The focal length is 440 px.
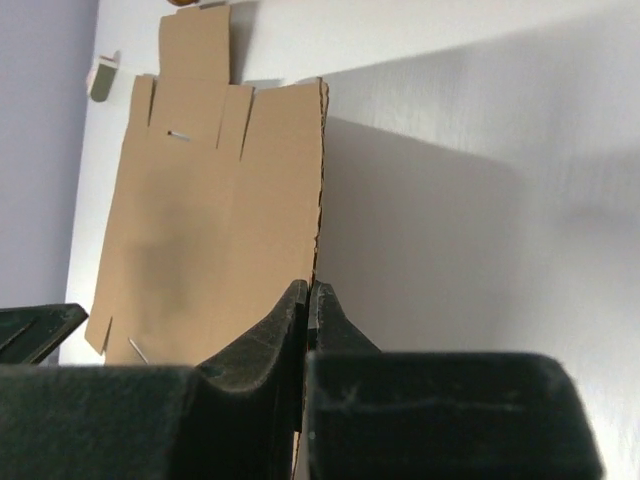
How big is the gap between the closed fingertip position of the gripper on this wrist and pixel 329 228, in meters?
0.151

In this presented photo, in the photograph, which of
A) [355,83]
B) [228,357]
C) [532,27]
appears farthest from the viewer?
[355,83]

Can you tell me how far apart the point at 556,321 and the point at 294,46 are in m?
0.268

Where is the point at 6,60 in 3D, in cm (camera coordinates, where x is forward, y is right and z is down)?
(66.7, -48.0, -27.5)

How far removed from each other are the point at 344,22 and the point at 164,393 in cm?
31.5

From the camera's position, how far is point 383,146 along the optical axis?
26.9cm

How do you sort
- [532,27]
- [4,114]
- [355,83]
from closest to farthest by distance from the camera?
[532,27], [355,83], [4,114]

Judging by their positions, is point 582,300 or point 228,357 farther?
point 582,300

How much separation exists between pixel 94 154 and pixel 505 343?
0.654m

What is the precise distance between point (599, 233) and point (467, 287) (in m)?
0.066

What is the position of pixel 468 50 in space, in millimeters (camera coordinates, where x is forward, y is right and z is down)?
(232, 81, -103)

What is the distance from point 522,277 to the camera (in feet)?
0.671

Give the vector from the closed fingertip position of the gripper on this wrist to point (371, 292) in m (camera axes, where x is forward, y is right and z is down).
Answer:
(0.120, 0.034, 0.015)

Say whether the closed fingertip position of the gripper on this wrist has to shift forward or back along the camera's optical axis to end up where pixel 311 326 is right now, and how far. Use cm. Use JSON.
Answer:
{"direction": "back", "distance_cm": 4.8}

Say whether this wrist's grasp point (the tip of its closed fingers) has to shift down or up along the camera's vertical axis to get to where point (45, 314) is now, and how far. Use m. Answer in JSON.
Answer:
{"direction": "down", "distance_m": 0.047}

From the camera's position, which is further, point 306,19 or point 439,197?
point 306,19

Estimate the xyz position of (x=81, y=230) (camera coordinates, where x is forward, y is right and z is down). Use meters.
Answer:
(0.682, -0.372, -0.015)

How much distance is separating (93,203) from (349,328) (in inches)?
25.76

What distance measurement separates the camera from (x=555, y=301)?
0.636ft

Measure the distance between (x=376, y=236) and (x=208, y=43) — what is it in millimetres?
252

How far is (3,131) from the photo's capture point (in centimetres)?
67.6

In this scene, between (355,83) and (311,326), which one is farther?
(355,83)

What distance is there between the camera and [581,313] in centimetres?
18.6

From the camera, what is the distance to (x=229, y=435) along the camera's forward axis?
0.048 m

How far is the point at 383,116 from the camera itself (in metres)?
0.270

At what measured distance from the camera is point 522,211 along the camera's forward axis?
0.206 meters

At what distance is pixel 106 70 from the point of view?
617 millimetres
